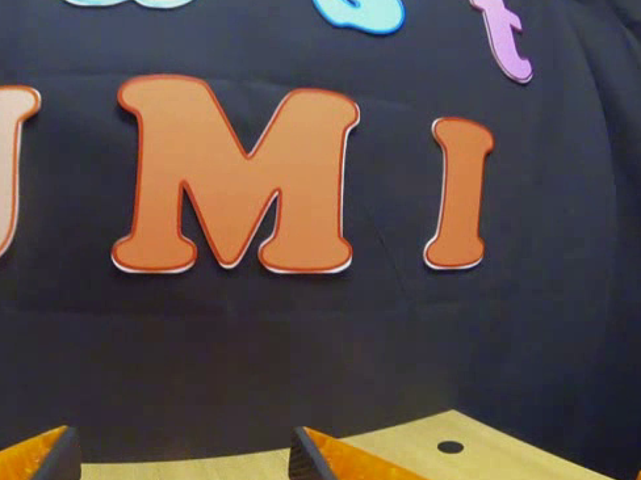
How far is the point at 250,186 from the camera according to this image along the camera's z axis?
1.979 feet

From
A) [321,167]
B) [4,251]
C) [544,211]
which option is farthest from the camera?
[544,211]

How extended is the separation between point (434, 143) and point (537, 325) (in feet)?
2.128

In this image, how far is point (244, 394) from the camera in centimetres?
66.7

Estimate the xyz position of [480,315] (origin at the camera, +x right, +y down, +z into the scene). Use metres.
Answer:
(0.377, 0.184, 0.907)

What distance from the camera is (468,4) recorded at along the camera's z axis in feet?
2.722

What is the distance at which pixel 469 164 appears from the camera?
80.7 centimetres

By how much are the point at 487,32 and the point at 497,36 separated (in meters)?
0.025

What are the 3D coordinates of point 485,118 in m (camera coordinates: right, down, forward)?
(0.385, -0.297, 0.856)

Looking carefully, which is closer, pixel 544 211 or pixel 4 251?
pixel 4 251

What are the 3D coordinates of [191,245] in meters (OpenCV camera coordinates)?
(-0.181, 0.009, 0.572)

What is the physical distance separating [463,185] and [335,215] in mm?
304

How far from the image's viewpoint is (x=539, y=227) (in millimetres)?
973

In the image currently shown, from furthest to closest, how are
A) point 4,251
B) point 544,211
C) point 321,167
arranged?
point 544,211, point 321,167, point 4,251

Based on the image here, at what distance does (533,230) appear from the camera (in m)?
0.960

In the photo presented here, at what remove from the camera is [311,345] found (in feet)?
2.337

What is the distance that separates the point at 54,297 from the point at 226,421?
38.5 cm

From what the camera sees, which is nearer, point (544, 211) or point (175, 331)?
point (175, 331)

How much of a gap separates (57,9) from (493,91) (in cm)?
89.0

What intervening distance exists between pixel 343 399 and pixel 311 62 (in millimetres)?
689

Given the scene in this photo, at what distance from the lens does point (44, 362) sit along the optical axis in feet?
1.630

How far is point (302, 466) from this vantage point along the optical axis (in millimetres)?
124
